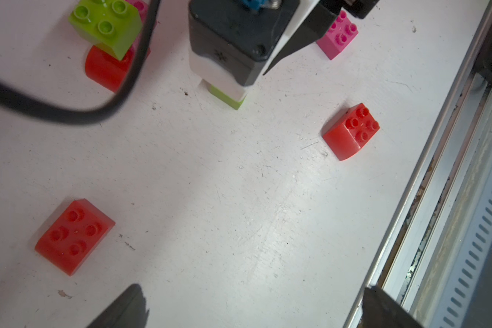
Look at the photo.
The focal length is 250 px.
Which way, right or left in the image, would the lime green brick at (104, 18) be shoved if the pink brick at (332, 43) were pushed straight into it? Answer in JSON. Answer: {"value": "left"}
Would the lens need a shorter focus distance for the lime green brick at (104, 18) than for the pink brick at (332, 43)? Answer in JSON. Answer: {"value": "yes"}
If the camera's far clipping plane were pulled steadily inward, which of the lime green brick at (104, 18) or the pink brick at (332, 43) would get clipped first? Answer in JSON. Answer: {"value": "the pink brick"}
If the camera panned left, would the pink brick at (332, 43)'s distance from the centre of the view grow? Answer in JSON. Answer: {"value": "yes"}
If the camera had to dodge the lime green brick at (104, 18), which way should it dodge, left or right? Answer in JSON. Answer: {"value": "right"}
